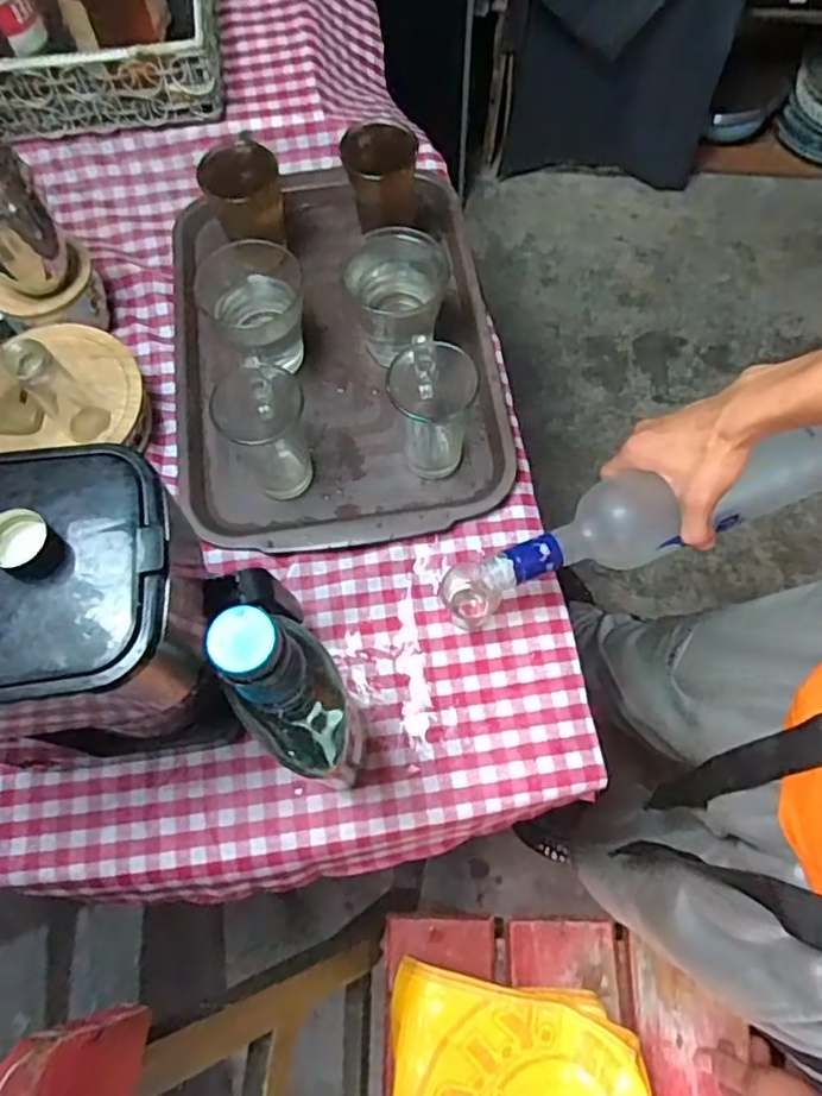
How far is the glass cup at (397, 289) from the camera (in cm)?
65.5
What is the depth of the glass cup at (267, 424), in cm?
60.7
